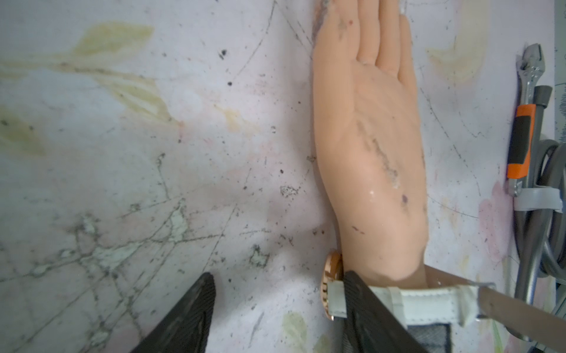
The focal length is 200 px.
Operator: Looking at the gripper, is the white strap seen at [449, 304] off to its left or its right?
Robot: From what I can see, right.
